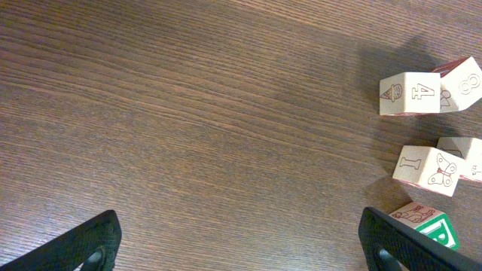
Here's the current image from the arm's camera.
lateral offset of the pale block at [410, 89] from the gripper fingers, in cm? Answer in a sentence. The arm's lateral step to align the jaws with the pale block at [410, 89] is 12.6 cm to the right.
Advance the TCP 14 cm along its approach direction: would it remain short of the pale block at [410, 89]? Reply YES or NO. NO
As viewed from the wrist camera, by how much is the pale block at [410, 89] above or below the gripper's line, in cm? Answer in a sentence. The up/down offset of the pale block at [410, 89] from the tool axis, in the gripper frame, is 2.4 cm up.
